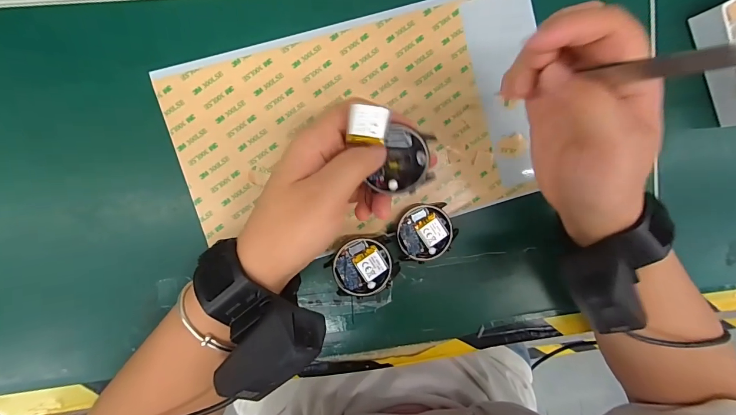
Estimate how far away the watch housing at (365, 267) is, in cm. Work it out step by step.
Endpoints: (332, 266), (392, 266)
Actual size ≈ 4.8 cm
Size in the image = 392 - 332 = 60 px
Focal length ≈ 350 px
Distance from the camera = focal length · actual size / size in the image = 350 · 4.8 / 60 = 28.0 cm
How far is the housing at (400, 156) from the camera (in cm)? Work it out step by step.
Endpoints: (387, 108), (387, 194)
Actual size ≈ 5.3 cm
Size in the image = 194 - 108 = 86 px
Distance from the camera = focal length · actual size / size in the image = 350 · 5.3 / 86 = 21.6 cm
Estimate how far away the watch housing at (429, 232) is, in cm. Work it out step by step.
Endpoints: (396, 232), (454, 232)
Actual size ≈ 4.8 cm
Size in the image = 454 - 396 = 58 px
Distance from the camera = focal length · actual size / size in the image = 350 · 4.8 / 58 = 29.0 cm
